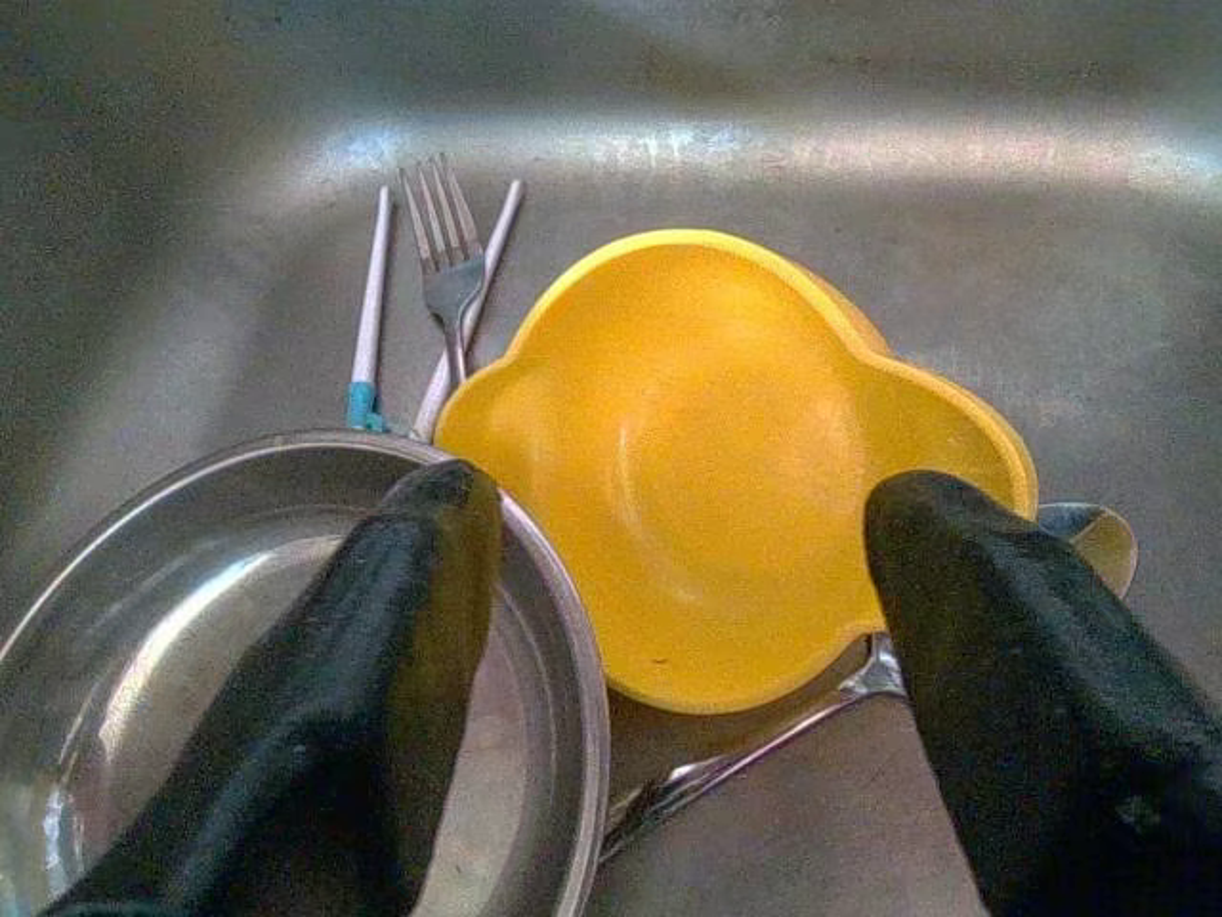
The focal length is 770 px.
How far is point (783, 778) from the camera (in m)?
0.193
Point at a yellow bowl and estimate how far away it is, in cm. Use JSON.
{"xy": [716, 470], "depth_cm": 19.3}
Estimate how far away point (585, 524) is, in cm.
19.4
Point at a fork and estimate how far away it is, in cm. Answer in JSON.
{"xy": [442, 249], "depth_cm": 26.0}
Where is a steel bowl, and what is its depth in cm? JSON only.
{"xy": [188, 660], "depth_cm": 20.2}
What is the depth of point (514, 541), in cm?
18.3
